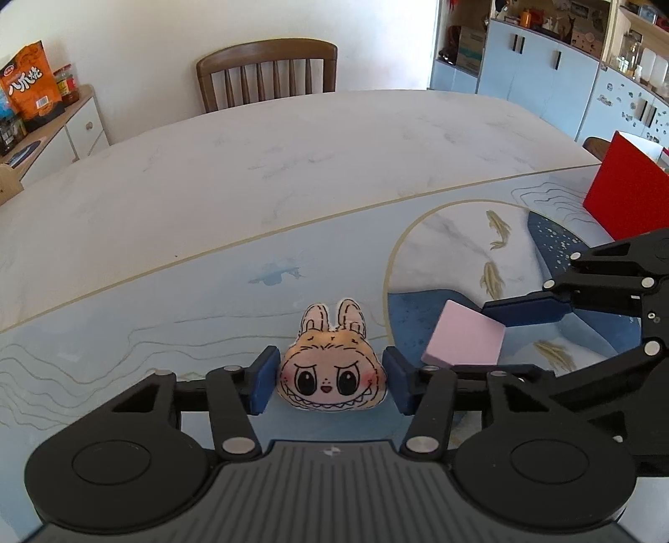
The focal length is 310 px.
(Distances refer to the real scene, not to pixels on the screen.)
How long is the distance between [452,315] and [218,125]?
1.247ft

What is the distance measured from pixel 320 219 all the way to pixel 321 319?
0.382ft

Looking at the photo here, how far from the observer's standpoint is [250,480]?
49 millimetres

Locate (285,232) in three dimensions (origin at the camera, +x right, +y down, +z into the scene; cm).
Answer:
(-3.5, -3.5, 23.6)

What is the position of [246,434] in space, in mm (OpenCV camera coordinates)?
(-20, 36, 65)

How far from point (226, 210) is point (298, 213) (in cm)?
6.3

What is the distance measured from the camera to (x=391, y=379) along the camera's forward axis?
12.3 cm

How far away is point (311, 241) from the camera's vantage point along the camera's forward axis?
0.753 feet

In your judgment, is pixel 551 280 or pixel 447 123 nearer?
pixel 551 280

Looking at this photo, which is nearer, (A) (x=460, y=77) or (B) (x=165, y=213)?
(B) (x=165, y=213)

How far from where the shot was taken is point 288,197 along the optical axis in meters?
0.26

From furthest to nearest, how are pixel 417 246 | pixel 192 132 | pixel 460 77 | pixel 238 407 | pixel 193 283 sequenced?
pixel 460 77 > pixel 192 132 > pixel 417 246 > pixel 193 283 > pixel 238 407

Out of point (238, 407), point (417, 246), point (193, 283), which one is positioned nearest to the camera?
point (238, 407)

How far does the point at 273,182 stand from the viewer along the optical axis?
278 mm

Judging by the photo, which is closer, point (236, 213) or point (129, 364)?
point (129, 364)

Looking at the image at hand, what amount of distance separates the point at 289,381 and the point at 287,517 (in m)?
0.09

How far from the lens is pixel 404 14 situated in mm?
860

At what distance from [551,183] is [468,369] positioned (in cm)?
33.7

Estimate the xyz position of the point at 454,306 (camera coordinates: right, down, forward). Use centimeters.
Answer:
(7.5, 1.7, 17.9)

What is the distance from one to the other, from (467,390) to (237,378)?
0.08 m

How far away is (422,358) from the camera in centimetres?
16.5

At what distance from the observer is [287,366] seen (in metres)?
0.14

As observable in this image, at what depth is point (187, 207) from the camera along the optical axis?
25.8 cm
